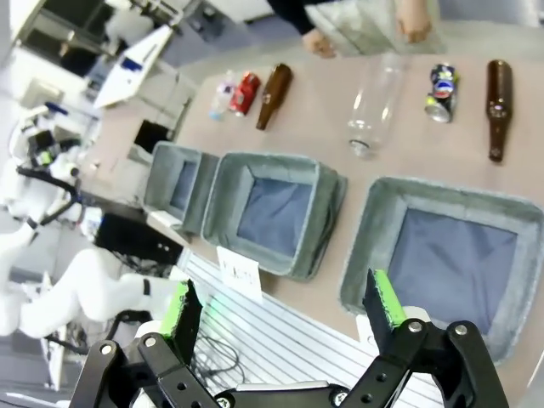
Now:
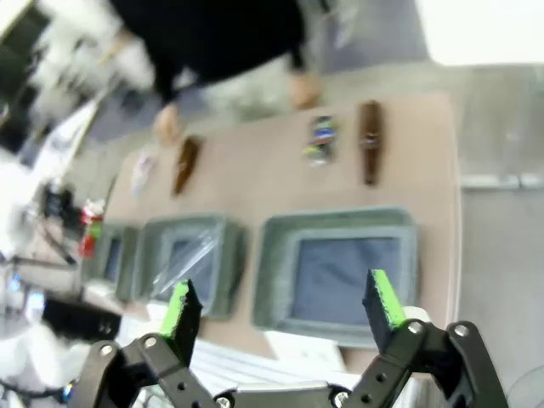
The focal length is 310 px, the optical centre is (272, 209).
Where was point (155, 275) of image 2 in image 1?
[229, 213]
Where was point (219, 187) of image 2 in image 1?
[315, 126]
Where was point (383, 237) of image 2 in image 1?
[503, 229]
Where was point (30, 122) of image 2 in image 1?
[103, 40]
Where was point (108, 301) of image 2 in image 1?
[171, 230]
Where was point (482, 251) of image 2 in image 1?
out of view
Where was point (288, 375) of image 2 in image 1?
[357, 349]
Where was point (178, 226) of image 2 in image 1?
[263, 165]
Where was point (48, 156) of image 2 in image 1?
[121, 74]
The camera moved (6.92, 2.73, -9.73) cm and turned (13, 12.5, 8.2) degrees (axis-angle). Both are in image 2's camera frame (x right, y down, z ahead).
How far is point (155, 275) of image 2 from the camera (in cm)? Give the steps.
Match in image 1: (229, 213)
Lens distortion: too large to triangulate
Depth by eye ≈ 79.8 cm
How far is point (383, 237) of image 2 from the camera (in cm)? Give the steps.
Match in image 1: (503, 229)
Lens distortion: too large to triangulate
Depth by eye ≈ 54.4 cm
